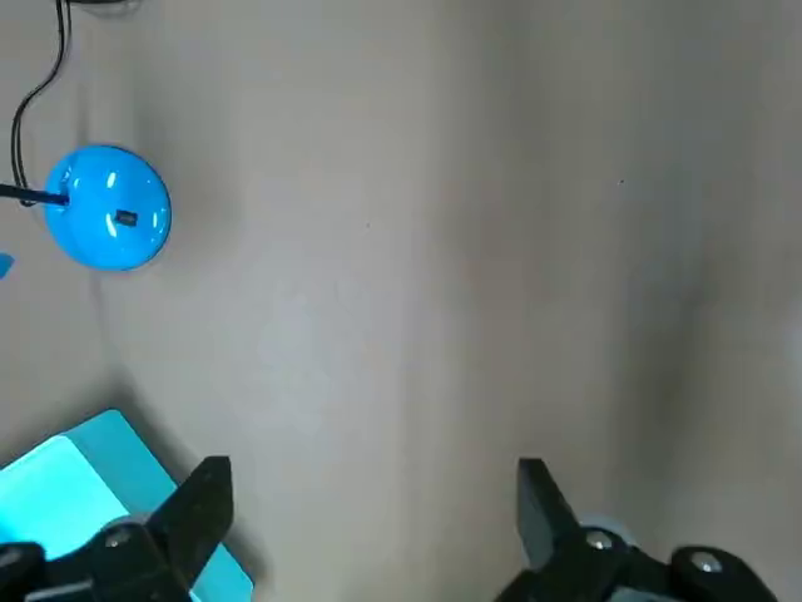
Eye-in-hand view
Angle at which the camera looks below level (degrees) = 81
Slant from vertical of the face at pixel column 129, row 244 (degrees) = 76
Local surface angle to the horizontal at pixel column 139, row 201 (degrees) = 21
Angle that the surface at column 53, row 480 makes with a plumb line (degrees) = 89
